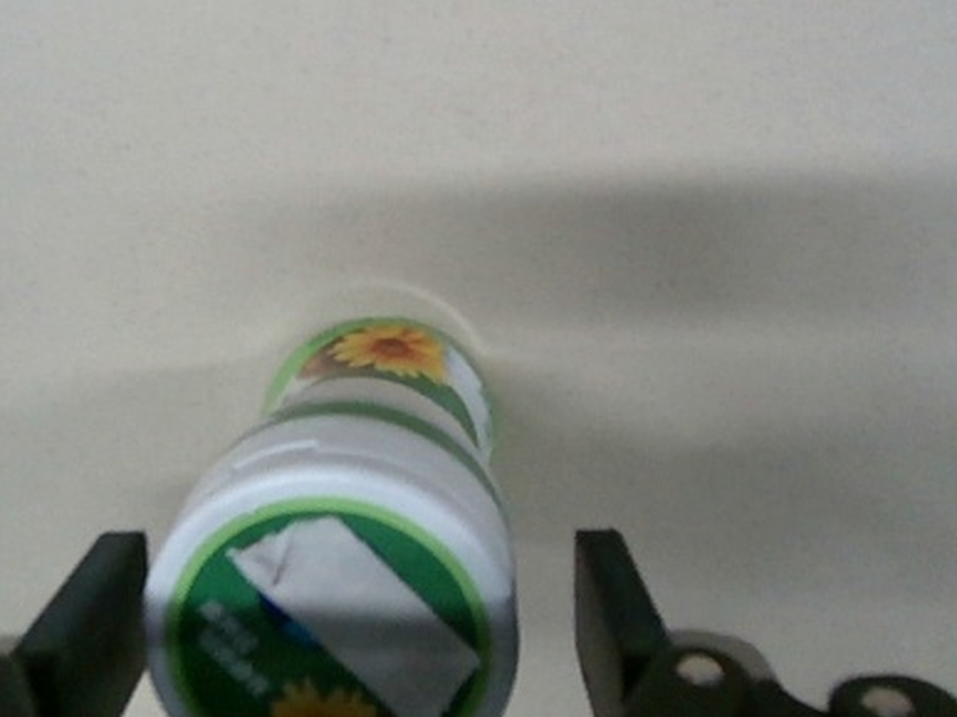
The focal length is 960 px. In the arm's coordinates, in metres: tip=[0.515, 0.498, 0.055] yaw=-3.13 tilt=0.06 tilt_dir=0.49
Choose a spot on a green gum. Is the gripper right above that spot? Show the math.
Green gum: at (340, 614)
Going straight down, the gripper lands at: (364, 556)
Offset right in the image ≈ 0.000 m
Offset up in the image ≈ 0.008 m (measured parallel to the ground, though from here the point appears below the landing spot)
Image right, in the arm's axes = (cos(yaw), sin(yaw)) = (cos(-3.13), sin(-3.13)) = (-1.000, -0.012)
Image up, in the arm's axes = (-sin(yaw), cos(yaw)) = (0.012, -1.000)
Move = offset right × image right + offset up × image up = 0.000 × (-1.000, -0.012) + 0.008 × (0.012, -1.000) = (0.000, -0.008) m
New position = tip + move = (0.515, 0.498) + (0.000, -0.008) = (0.515, 0.490) m
Distance to move = √(0.000² + (-0.008)²) = 0.008 m
Lined up (within 0.02 m)? 0.008 < 0.02, so yes
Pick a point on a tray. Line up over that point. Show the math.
Tray: at (809, 6)
Going straight down, the gripper lands at: (364, 556)
Offset right in the image ≈ 0.088 m
Offset up in the image ≈ 0.090 m
Image right, in the arm's axes = (cos(yaw), sin(yaw)) = (cos(-3.13), sin(-3.13)) = (-1.000, -0.012)
Image up, in the arm's axes = (-sin(yaw), cos(yaw)) = (0.012, -1.000)
Move = offset right × image right + offset up × image up = 0.088 × (-1.000, -0.012) + 0.090 × (0.012, -1.000) = (-0.087, -0.091) m
New position = tip + move = (0.515, 0.498) + (-0.087, -0.091) = (0.428, 0.407) m
Distance to move = √((-0.087)² + (-0.091)²) = 0.126 m
Lined up already (within 0.02 m)? 0.126 ≥ 0.02, so no
